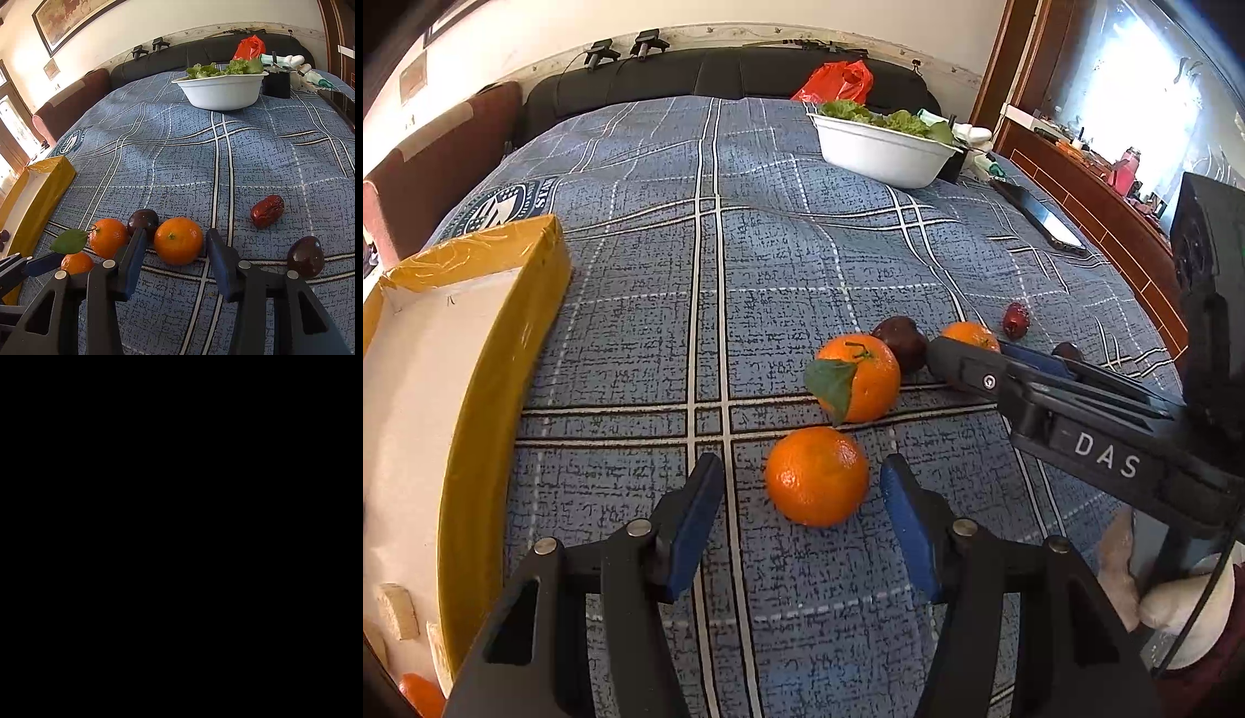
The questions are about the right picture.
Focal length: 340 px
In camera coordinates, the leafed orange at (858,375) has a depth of 0.12 meters.
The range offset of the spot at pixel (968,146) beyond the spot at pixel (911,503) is 0.23 meters.
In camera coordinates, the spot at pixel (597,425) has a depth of 0.12 meters.
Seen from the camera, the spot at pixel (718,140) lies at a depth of 0.32 meters.
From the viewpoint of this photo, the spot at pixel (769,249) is 0.20 meters away.
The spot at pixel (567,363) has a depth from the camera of 0.14 meters.
